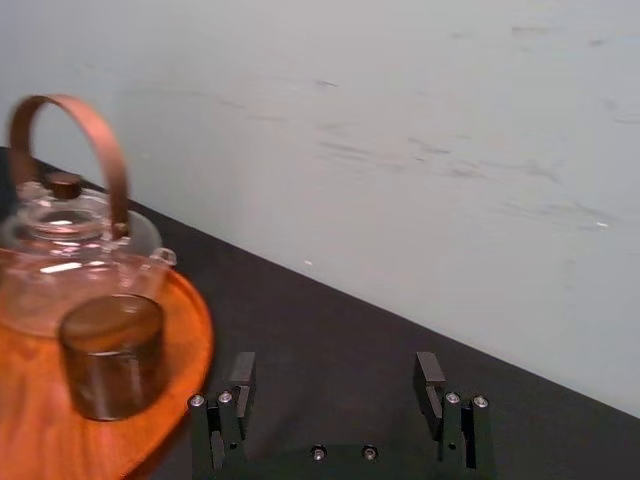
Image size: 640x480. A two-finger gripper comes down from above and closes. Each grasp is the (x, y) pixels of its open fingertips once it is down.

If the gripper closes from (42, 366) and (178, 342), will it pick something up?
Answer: Yes

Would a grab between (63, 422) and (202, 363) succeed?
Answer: No

